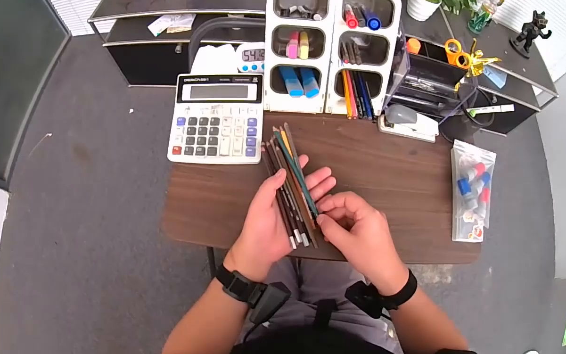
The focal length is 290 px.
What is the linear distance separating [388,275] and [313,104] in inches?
11.67

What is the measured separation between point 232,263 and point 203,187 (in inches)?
5.42

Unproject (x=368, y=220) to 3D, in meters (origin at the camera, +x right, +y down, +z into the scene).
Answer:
(0.115, 0.058, 0.380)

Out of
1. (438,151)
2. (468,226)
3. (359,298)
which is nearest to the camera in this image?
(359,298)

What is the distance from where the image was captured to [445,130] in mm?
531

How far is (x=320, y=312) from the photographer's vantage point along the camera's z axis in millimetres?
534

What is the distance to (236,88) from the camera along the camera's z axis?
493 millimetres

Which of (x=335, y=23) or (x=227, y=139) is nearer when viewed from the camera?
(x=335, y=23)

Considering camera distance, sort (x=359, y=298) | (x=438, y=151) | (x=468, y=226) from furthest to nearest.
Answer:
1. (x=438, y=151)
2. (x=468, y=226)
3. (x=359, y=298)

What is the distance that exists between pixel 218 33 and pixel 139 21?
1.289 feet

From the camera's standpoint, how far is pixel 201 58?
52.5cm

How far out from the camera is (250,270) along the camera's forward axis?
0.397m

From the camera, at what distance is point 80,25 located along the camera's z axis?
137.2cm

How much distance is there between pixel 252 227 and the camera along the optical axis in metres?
0.396

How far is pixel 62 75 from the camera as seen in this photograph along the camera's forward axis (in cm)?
137.7

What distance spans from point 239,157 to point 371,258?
25.7cm

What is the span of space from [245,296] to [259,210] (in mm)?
126

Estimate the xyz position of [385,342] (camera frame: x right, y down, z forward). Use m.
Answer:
(0.228, 0.360, 0.533)

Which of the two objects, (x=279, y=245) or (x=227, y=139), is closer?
(x=279, y=245)

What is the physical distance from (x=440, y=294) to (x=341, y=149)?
1.097 metres

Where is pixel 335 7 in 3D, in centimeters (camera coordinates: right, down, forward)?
(8.4, -25.9, 38.9)

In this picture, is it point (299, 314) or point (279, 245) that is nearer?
point (279, 245)

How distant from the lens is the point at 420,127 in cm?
51.0
